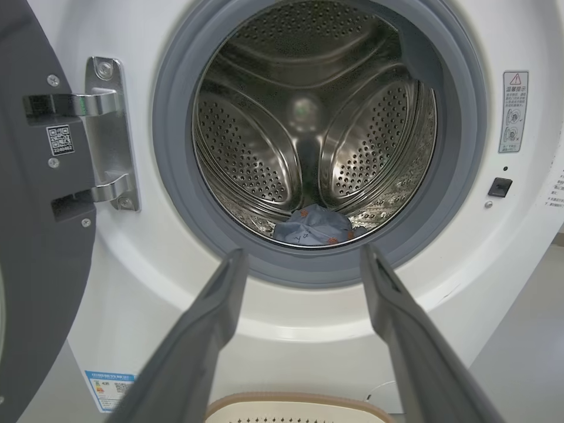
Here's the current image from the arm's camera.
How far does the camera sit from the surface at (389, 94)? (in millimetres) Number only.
548
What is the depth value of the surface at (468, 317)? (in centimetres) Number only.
36.5
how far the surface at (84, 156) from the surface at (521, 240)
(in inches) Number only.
17.4
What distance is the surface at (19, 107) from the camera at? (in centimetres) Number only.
18.7
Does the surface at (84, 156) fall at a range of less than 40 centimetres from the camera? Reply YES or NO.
YES
